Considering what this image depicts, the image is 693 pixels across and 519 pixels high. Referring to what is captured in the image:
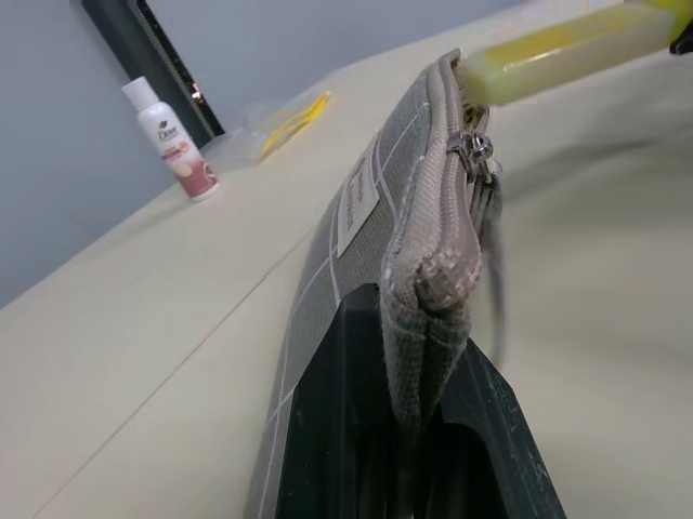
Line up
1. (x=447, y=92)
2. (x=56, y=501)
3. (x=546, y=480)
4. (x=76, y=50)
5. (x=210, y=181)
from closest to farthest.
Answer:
(x=546, y=480)
(x=447, y=92)
(x=56, y=501)
(x=210, y=181)
(x=76, y=50)

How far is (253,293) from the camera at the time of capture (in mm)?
272

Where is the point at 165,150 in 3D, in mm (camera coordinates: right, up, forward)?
(-220, 136, 503)

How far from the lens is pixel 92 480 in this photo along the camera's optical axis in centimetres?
19.6

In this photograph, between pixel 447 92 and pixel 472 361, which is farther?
pixel 447 92

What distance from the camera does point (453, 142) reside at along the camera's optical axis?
3.54 inches

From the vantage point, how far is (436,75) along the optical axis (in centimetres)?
14.2

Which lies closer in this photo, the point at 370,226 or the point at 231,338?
the point at 370,226

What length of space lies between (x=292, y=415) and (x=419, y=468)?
20 mm

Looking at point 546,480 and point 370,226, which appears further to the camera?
point 370,226

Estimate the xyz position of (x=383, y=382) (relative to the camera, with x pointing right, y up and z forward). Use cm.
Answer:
(0.5, -1.7, 6.2)

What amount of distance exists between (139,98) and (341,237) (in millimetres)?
445

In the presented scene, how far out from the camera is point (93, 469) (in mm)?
202

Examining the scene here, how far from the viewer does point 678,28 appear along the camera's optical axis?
6.63 inches

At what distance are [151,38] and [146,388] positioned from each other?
889 mm

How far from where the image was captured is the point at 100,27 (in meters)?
0.820

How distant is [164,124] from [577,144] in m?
0.447

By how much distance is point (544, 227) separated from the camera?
0.635 ft

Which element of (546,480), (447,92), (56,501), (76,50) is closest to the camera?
(546,480)

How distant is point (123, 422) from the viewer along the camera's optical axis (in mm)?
222

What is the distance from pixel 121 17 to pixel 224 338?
2.831 ft

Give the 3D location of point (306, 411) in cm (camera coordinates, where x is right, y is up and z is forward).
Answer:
(-0.6, -2.2, 6.3)

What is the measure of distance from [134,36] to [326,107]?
0.528 meters
